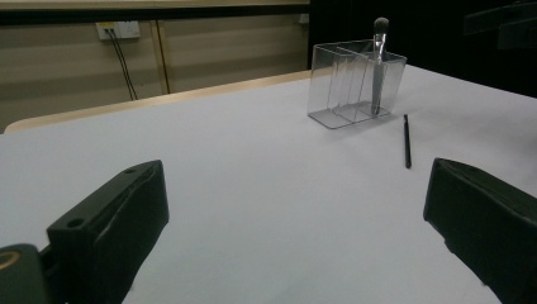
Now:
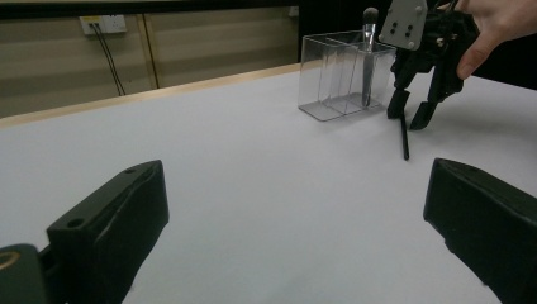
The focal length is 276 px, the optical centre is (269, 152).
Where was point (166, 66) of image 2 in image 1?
[177, 71]
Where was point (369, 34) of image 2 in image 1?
[379, 44]
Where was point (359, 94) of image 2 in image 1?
[368, 102]
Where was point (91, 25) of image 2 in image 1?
[107, 31]
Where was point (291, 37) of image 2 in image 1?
[301, 44]
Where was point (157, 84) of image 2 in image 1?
[168, 89]
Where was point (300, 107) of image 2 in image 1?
[310, 114]
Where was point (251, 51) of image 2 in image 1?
[261, 57]
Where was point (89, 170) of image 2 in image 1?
[102, 172]
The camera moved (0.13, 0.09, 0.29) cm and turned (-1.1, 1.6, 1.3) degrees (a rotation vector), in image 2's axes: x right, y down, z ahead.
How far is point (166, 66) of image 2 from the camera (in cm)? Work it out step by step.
Match in image 1: (177, 71)
Lens distortion: small
Corrected for the turn = (177, 71) rotated by (1.1, -1.6, -1.3) degrees = (166, 67)
Parallax in y = 67 - 66 = 1 px, too small to triangulate
Depth ≈ 145.9 cm
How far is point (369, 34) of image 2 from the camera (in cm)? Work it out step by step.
Match in image 1: (379, 44)
Lens distortion: small
Corrected for the turn = (379, 44) rotated by (1.1, -1.6, -1.3) degrees = (368, 37)
Parallax in y = 37 - 34 = 3 px, too small to triangulate
Depth ≈ 40.3 cm
